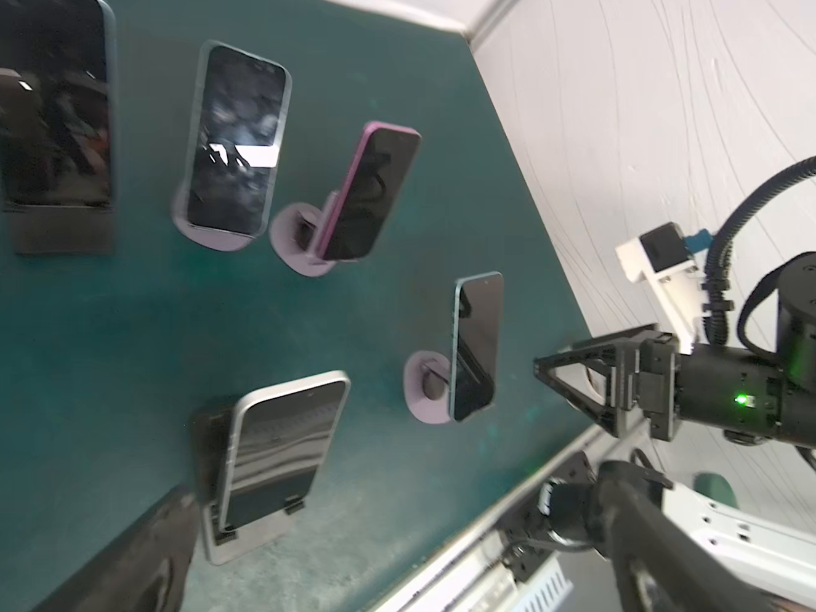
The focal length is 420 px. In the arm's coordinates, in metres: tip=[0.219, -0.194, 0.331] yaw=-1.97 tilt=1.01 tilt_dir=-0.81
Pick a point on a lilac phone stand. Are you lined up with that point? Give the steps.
Lilac phone stand: at (428, 368)
Where the gripper would land if lowered straight down: (181, 487)
Offset right in the picture ≈ 0.252 m
Offset up in the picture ≈ 0.120 m
Picture right, in the arm's axes = (cos(yaw), sin(yaw)) = (cos(-1.97), sin(-1.97)) = (-0.389, -0.921)
Picture up, in the arm's axes = (-sin(yaw), cos(yaw)) = (0.921, -0.389)
Move = offset right * picture right + offset up * picture up = 0.252 * (-0.389, -0.921) + 0.120 * (0.921, -0.389) = (0.012, -0.279) m
New position = tip + move = (0.219, -0.194) + (0.012, -0.279) = (0.231, -0.473) m
Distance to move = sqrt(0.012^2 + (-0.279)^2) = 0.279 m
Lined up (within 0.02 m)? 0.279 >= 0.02, so no
